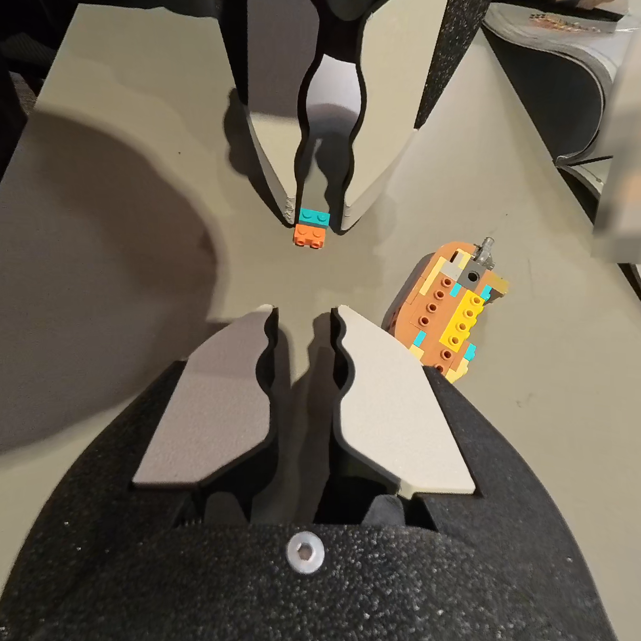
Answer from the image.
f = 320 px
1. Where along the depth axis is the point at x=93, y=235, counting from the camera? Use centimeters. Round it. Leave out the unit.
16
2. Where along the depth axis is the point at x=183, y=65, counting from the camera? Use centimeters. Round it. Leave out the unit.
20
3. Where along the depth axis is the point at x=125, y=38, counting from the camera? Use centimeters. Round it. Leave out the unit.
20
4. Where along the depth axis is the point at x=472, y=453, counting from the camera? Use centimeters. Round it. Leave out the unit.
7
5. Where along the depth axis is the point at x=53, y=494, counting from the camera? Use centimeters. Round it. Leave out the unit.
6
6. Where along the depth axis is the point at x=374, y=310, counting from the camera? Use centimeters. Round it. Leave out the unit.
17
